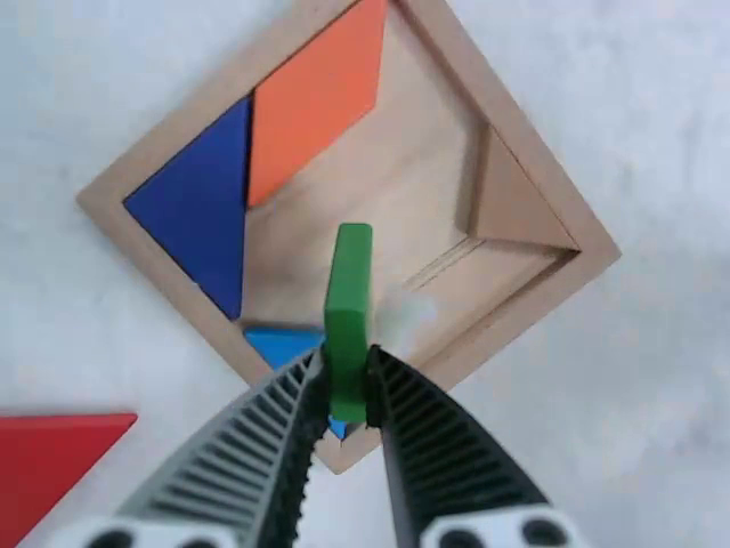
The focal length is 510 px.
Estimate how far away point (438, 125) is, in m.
0.164
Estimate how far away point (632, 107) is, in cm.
16.8
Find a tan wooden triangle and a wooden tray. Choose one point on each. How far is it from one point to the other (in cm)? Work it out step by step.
Tan wooden triangle: pixel (510, 211), depth ≈ 16.7 cm
Wooden tray: pixel (477, 216), depth ≈ 16.6 cm
Offset in the image plane ≈ 1.1 cm
Depth offset = 16.7 − 16.6 = 0.1 cm
Straight-line distance = √(offset in the image plane² + depth offset²) = √(1.1² + 0.1²) = 1.1 cm
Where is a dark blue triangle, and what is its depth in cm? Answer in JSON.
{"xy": [188, 206], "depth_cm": 15.7}
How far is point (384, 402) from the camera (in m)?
0.106
